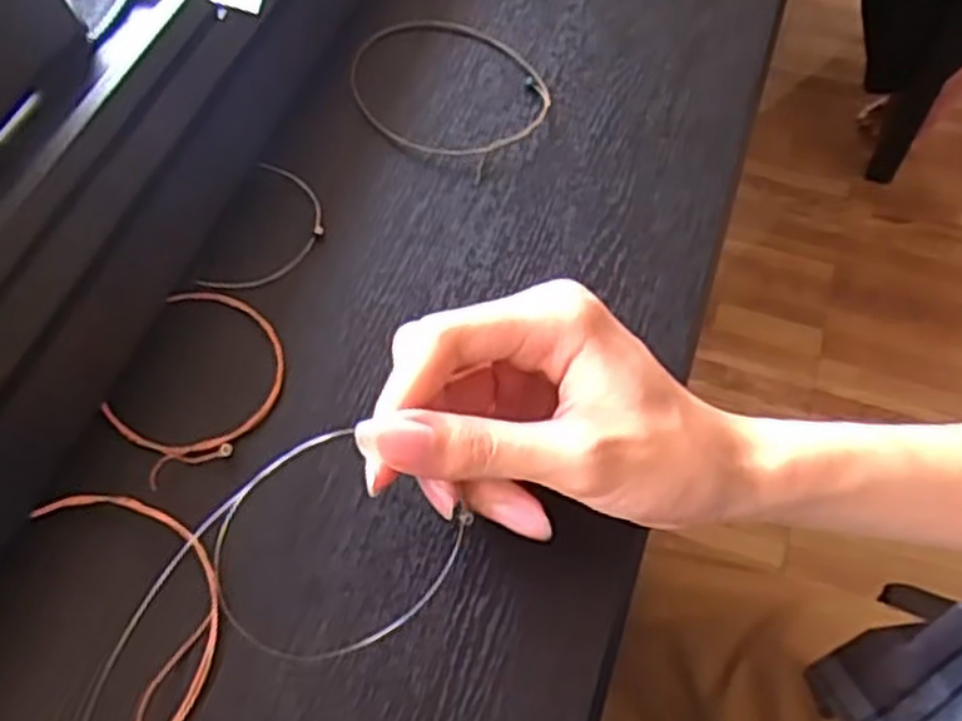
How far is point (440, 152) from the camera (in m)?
0.408
